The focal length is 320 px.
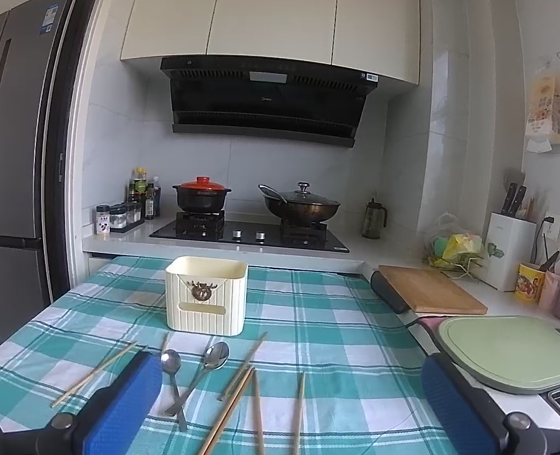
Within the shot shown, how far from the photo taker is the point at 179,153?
60.56 inches

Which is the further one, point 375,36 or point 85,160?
point 375,36

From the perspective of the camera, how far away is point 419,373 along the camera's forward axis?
1.666ft

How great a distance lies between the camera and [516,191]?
833 millimetres

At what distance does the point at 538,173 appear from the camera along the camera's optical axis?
0.834m

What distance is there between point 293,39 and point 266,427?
127.1 cm

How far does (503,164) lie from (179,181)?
1.472 meters

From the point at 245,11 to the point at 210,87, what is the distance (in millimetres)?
386

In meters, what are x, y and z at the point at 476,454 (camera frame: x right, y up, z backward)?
(0.055, -0.062, -0.058)

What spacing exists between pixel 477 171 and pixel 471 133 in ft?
0.547

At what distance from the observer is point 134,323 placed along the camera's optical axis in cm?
60.1

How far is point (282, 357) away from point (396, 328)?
317 millimetres

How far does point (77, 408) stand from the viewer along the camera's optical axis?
32.8 cm

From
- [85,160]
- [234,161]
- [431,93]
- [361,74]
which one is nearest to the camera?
[85,160]

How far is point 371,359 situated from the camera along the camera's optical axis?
0.559 m

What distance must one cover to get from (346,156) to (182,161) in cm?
84.1

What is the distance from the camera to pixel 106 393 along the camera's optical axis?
3.06 inches

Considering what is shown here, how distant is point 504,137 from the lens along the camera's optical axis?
91.5 cm

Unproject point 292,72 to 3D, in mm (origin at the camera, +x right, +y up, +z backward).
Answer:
(43, 621, -1153)

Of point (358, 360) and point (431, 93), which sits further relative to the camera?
point (431, 93)

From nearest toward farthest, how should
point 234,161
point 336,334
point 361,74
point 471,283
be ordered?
point 336,334 → point 471,283 → point 361,74 → point 234,161

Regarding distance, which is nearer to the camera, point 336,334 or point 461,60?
point 336,334

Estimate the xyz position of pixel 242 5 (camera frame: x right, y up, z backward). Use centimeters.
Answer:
(-16.0, 92.8, -107.0)
